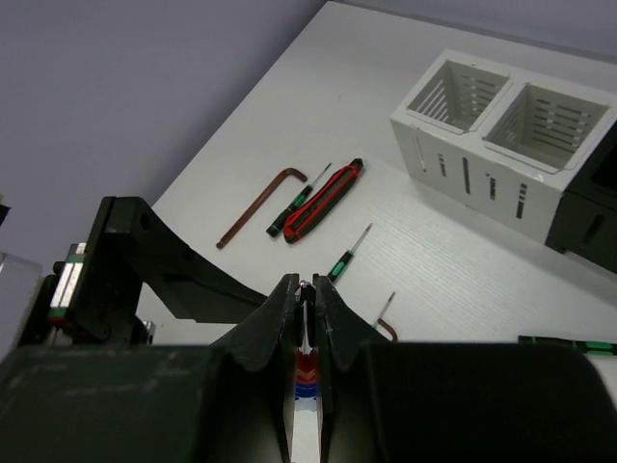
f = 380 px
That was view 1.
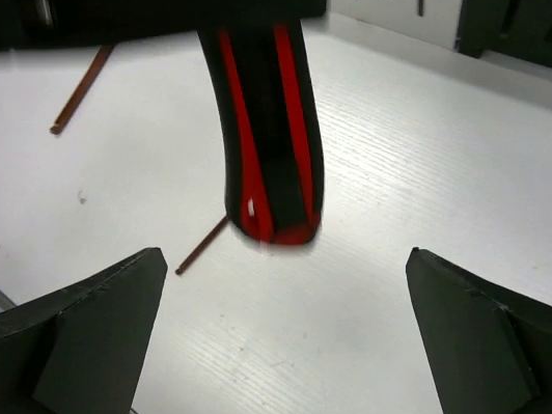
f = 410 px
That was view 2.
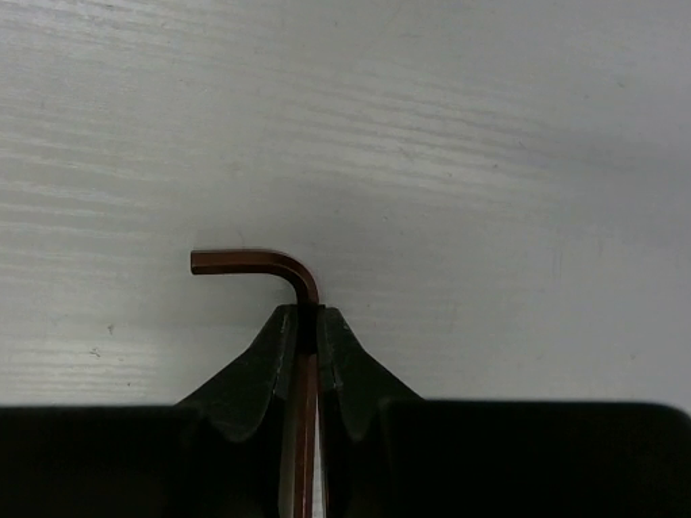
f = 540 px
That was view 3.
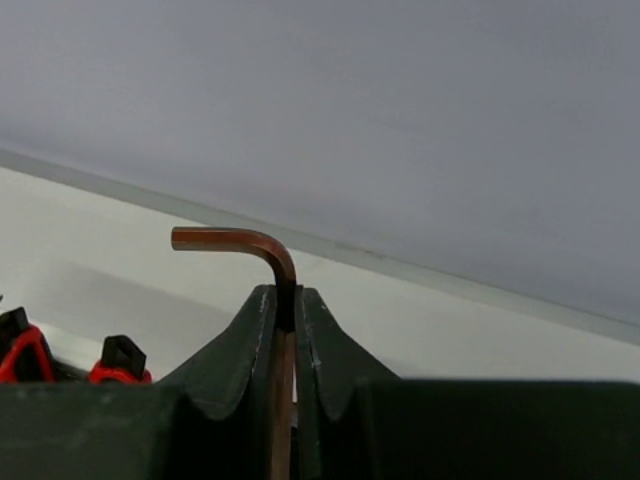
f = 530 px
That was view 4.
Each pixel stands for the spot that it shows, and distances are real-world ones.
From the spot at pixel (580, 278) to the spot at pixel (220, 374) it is 0.393 metres.
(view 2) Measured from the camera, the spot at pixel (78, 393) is 0.092 metres away.
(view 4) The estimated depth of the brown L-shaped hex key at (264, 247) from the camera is 0.139 metres.
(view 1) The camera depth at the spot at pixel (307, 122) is 0.646 metres.
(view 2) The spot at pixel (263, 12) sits 0.112 metres from the camera.
